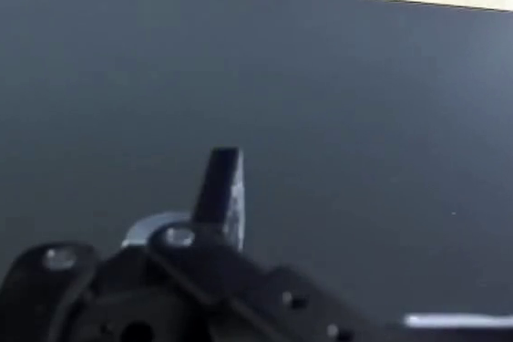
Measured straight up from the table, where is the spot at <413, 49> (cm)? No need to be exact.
0 cm
